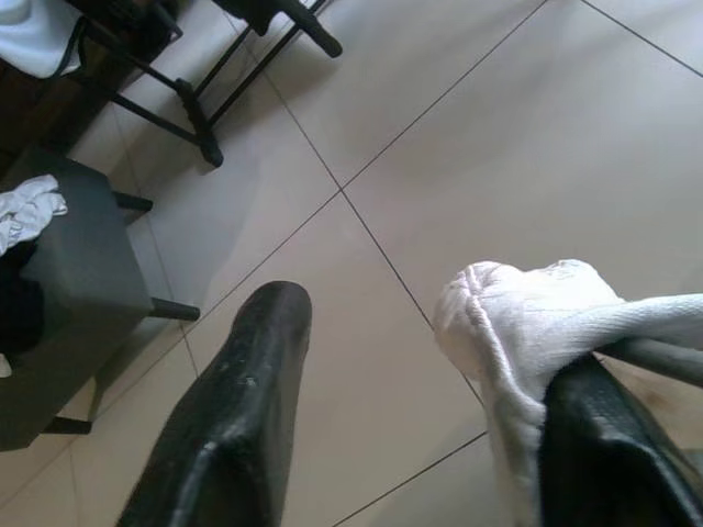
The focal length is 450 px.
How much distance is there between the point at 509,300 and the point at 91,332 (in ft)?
3.071

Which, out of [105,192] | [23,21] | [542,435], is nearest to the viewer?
[542,435]

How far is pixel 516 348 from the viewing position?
0.237ft

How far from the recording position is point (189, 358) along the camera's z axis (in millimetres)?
1006

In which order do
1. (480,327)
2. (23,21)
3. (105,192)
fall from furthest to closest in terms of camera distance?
(105,192), (23,21), (480,327)

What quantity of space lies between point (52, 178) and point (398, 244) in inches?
29.07

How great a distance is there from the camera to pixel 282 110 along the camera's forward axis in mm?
1033

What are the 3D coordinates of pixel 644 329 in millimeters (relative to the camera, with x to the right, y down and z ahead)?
(44, 10, 65)

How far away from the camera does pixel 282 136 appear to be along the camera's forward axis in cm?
101.2

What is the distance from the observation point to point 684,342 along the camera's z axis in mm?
66

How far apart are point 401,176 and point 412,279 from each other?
0.663 ft

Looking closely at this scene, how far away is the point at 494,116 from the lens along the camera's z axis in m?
0.791

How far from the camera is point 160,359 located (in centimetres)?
105.5

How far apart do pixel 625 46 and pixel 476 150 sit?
285 millimetres

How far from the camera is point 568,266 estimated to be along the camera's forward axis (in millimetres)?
102

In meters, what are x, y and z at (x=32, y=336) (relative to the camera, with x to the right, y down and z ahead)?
(-0.572, 0.133, 0.786)

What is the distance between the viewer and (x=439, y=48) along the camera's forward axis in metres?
0.856

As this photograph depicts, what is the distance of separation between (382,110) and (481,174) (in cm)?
25.0

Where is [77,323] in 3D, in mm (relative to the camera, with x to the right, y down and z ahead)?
(-507, 113, 811)

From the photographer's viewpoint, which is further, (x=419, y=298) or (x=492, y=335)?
(x=419, y=298)

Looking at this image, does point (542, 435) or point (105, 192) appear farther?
point (105, 192)

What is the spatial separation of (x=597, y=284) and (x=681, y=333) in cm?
2.5

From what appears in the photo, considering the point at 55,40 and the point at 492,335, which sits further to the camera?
the point at 55,40
